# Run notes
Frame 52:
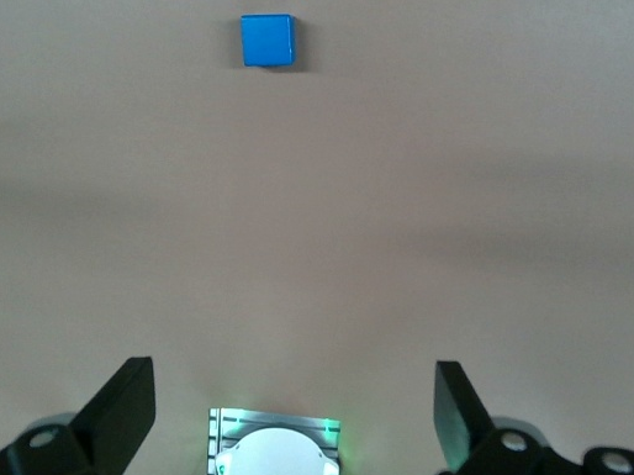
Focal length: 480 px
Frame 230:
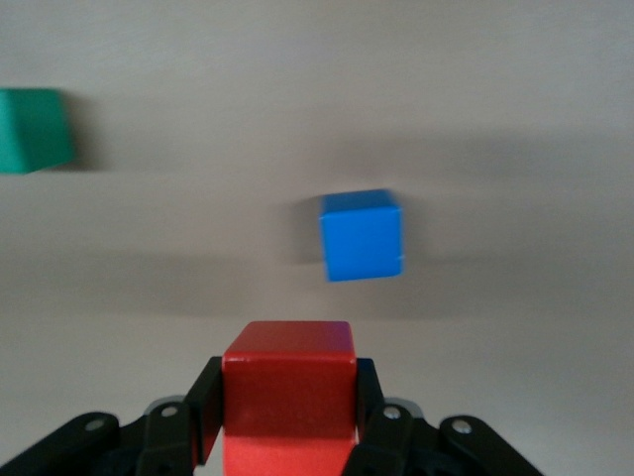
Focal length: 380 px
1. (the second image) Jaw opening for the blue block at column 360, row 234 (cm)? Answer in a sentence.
The blue block at column 360, row 234 is approximately 5.1 cm in width.
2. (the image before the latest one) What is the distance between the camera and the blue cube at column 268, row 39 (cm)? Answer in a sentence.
The blue cube at column 268, row 39 sits 48.5 cm from the camera.
